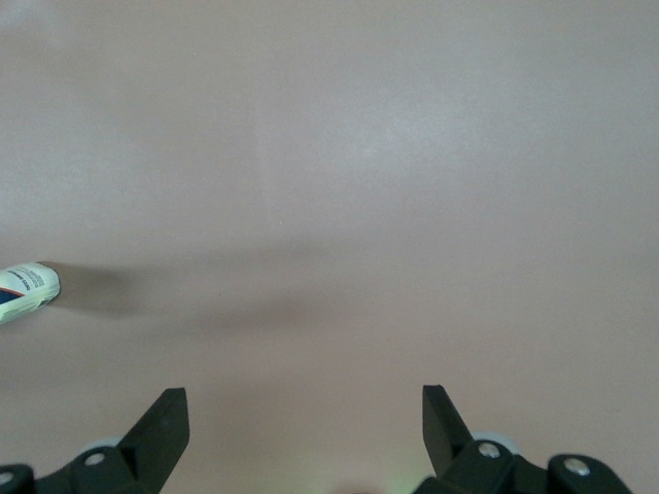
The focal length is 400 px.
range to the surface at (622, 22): 566 mm
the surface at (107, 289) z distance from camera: 643 mm
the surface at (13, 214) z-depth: 626 mm
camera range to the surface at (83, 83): 592 mm
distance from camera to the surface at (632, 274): 627 mm
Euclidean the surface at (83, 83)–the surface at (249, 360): 498 mm
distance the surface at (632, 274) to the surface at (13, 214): 987 mm
